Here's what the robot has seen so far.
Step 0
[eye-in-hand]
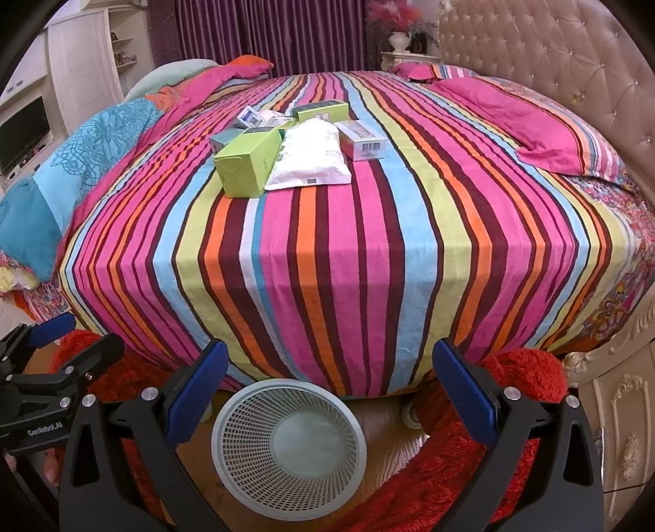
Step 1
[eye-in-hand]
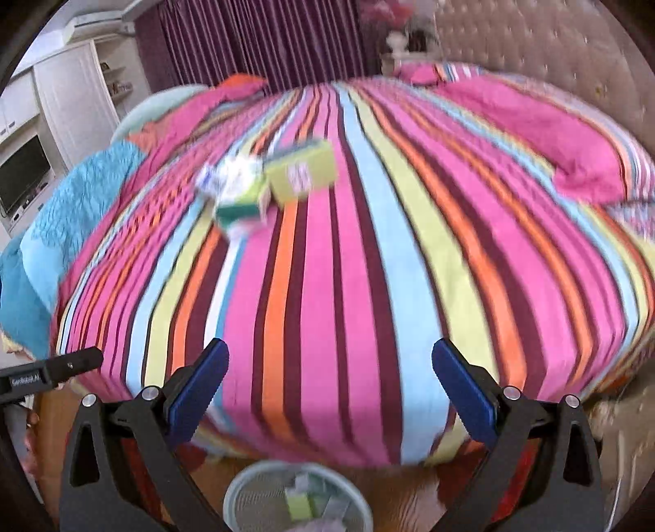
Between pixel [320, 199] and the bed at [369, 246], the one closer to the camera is the bed at [369, 246].
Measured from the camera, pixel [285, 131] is 51.4 centimeters away.
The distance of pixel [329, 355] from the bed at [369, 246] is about 10.4 centimeters.
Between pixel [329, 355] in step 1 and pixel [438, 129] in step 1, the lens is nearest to pixel [329, 355] in step 1.
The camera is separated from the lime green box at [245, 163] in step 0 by 23.1 centimeters.
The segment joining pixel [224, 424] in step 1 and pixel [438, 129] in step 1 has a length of 54.8 centimeters.
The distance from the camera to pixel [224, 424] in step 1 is 15.8 centimeters.
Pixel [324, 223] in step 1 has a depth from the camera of 25.7 centimeters.
